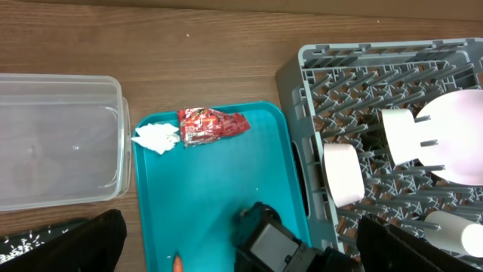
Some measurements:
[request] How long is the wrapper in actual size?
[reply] About 0.131 m.
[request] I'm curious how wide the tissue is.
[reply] About 0.073 m.
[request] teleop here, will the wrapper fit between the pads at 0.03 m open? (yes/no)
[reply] No.
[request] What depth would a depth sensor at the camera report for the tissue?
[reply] About 0.448 m.
